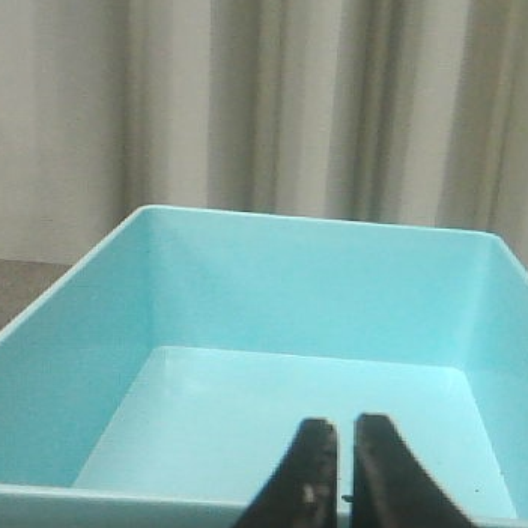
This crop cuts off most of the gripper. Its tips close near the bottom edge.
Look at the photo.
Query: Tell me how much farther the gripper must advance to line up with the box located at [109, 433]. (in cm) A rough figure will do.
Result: 26
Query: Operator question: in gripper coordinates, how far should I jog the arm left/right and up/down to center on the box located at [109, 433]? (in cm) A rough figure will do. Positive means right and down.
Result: (-12, 14)
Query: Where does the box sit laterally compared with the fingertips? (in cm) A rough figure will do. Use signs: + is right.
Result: -12
